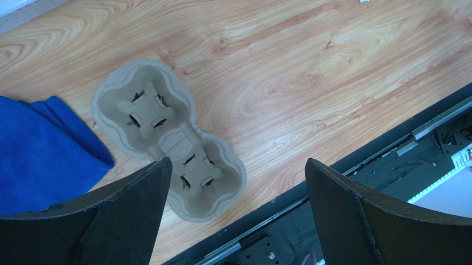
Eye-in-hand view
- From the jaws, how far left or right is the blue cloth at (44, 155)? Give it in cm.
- 25.0 cm to the left.
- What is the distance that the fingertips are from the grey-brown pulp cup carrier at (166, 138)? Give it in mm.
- ~167 mm.
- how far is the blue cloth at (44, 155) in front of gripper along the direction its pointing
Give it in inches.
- ~3.6 in.
